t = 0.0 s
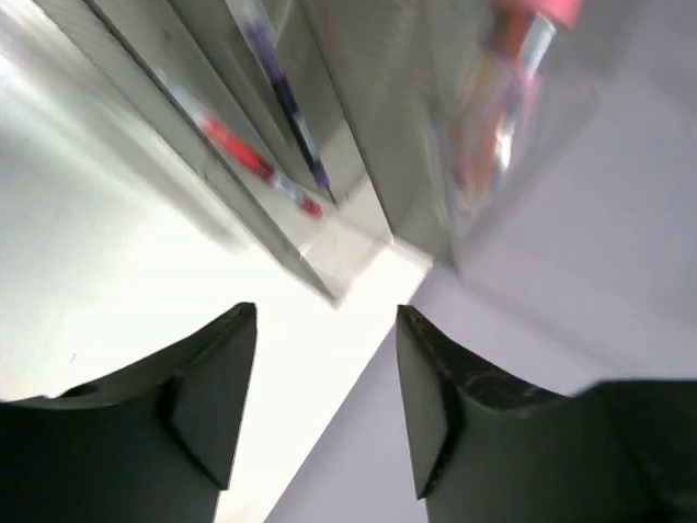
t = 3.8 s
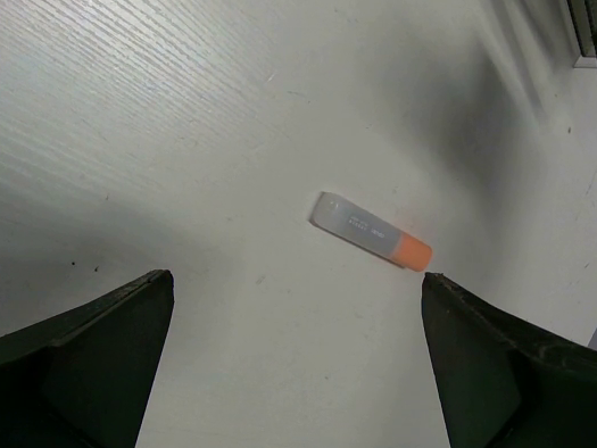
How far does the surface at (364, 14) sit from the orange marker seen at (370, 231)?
around 13.8 cm
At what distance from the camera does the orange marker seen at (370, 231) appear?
around 30.8 cm
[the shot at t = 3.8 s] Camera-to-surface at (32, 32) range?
around 18.4 cm
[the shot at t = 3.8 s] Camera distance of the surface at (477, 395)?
around 9.7 cm
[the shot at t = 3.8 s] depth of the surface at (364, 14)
around 27.2 cm
